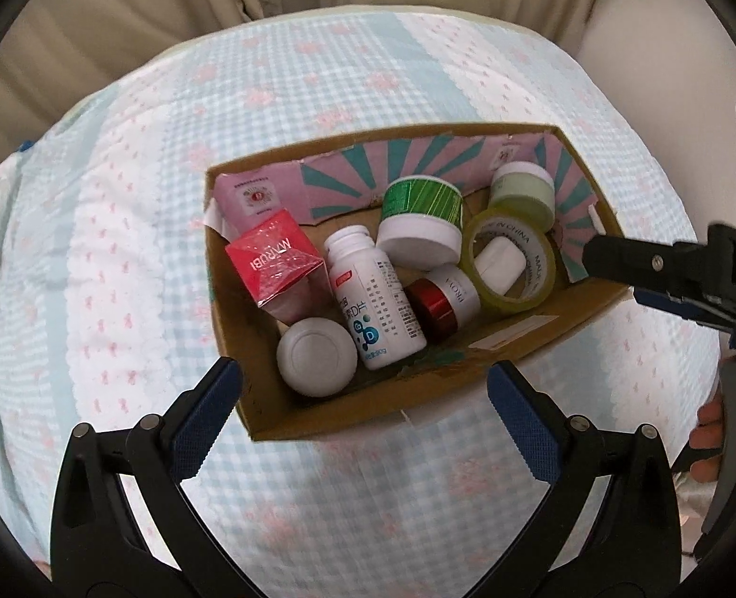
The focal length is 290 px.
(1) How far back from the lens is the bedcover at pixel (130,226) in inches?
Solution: 10 inches.
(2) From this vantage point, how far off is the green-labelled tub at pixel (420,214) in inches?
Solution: 8 inches.
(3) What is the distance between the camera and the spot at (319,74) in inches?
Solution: 13 inches.
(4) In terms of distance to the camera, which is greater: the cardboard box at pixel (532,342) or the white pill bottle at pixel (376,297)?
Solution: The white pill bottle.
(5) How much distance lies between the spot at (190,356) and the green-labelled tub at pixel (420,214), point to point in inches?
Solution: 9 inches.
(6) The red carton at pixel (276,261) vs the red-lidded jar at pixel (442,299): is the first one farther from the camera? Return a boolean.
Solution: False
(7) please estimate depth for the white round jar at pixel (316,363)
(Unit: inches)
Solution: 8 inches.
